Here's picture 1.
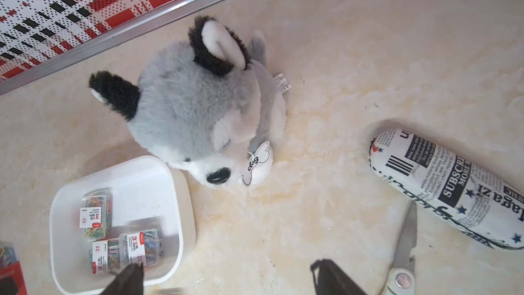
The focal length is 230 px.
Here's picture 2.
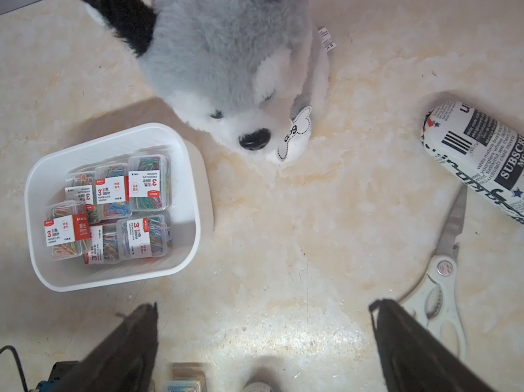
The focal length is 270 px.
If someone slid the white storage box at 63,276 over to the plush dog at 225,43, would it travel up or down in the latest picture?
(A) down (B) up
B

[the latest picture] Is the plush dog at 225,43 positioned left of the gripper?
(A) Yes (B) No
A

